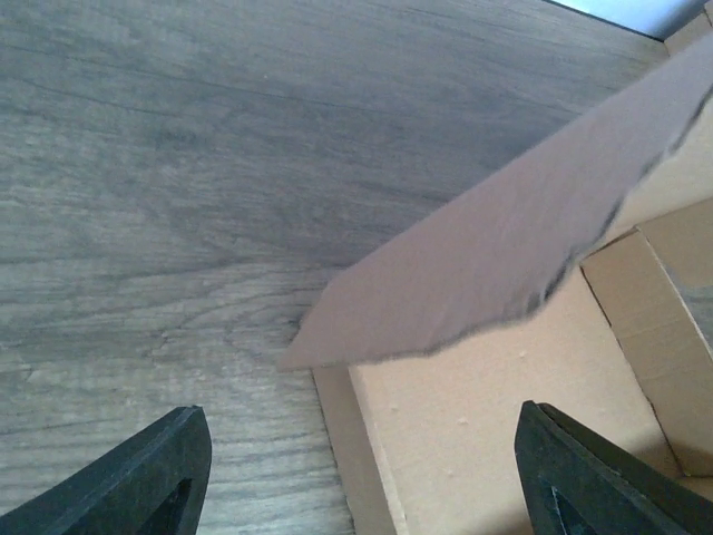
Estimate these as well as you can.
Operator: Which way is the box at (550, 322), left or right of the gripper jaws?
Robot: Right.
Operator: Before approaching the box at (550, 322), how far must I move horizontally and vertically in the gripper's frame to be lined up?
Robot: Right by 150 millimetres, then down by 110 millimetres.
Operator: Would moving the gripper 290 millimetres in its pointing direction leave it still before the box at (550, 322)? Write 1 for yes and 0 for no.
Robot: 0
